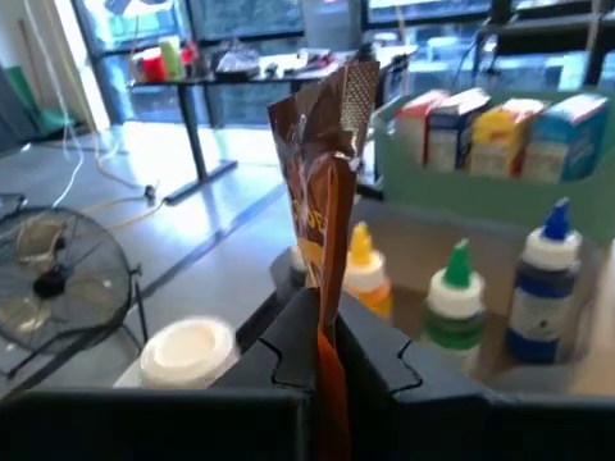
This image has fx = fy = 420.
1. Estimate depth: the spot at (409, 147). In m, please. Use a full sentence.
The spot at (409, 147) lies at roughly 0.5 metres from the camera.
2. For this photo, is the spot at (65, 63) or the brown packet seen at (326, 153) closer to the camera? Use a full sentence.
Measured from the camera, the closer of the spot at (65, 63) and the brown packet seen at (326, 153) is the brown packet seen at (326, 153).
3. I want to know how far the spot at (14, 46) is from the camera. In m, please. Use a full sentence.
The distance between the camera and the spot at (14, 46) comes out to 3.6 metres.
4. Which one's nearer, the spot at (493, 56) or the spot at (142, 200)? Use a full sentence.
Measured from the camera, the closer of the spot at (493, 56) and the spot at (142, 200) is the spot at (493, 56).
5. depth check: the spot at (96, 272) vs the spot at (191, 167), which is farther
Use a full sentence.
Comparing the spot at (191, 167) and the spot at (96, 272), the more distant object is the spot at (191, 167).
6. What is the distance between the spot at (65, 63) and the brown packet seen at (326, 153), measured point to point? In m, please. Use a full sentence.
The spot at (65, 63) and the brown packet seen at (326, 153) are 4.7 metres apart.
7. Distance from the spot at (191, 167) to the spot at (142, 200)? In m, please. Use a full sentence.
The direct distance between the spot at (142, 200) and the spot at (191, 167) works out to 0.6 metres.
